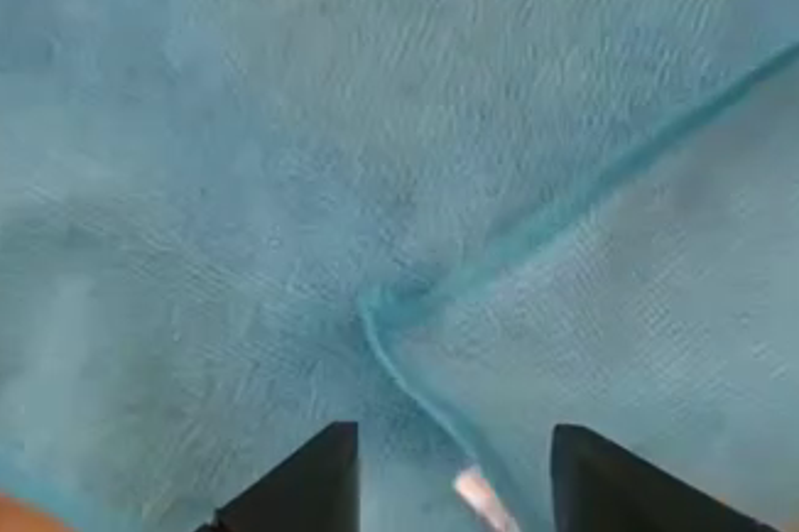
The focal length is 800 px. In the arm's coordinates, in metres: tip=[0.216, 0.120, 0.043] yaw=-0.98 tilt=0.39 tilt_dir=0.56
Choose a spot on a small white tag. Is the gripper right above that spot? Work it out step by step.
Small white tag: pixel (471, 486)
Spot straight below the gripper: (434, 426)
Gap right in the picture ≈ 0.007 m
Gap up in the picture ≈ -0.012 m
Picture right, in the arm's axes = (cos(yaw), sin(yaw)) = (cos(-0.98), sin(-0.98)) = (0.557, -0.830)
Picture up, in the arm's axes = (-sin(yaw), cos(yaw)) = (0.830, 0.557)
Move = gap right × picture right + gap up × picture up = 0.007 × (0.557, -0.830) + (-0.012) × (0.830, 0.557) = (-0.006, -0.012) m
Goal = tip + move = (0.216, 0.120) + (-0.006, -0.012) = (0.210, 0.108) m
Length of the move = √((-0.006)² + (-0.012)²) = 0.013 m
Lined up (within 0.02 m)? 0.013 < 0.02, so yes
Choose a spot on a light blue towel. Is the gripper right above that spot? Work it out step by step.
Light blue towel: pixel (466, 155)
Spot straight below the gripper: (434, 426)
Gap right in the picture ≈ 0.006 m
Gap up in the picture ≈ 0.052 m
Picture right, in the arm's axes = (cos(yaw), sin(yaw)) = (cos(-0.98), sin(-0.98)) = (0.557, -0.830)
Picture up, in the arm's axes = (-sin(yaw), cos(yaw)) = (0.830, 0.557)
Move = gap right × picture right + gap up × picture up = 0.006 × (0.557, -0.830) + 0.052 × (0.830, 0.557) = (0.047, 0.024) m
Goal = tip + move = (0.216, 0.120) + (0.047, 0.024) = (0.263, 0.144) m
Length of the move = √(0.047² + 0.024²) = 0.053 m
Lined up (within 0.02 m)? 0.053 ≥ 0.02, so no
